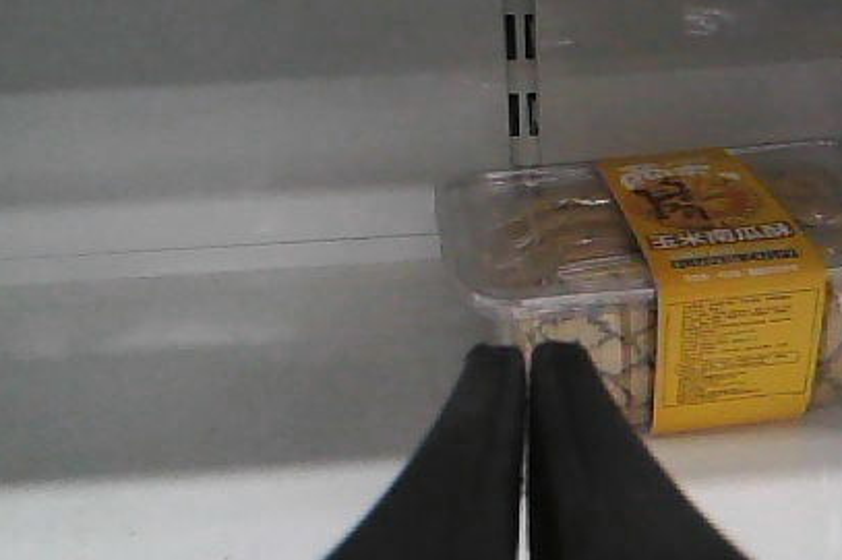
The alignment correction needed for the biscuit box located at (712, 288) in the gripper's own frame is 8 centimetres right and 14 centimetres down.
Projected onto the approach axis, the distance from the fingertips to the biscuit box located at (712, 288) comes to 29 centimetres.
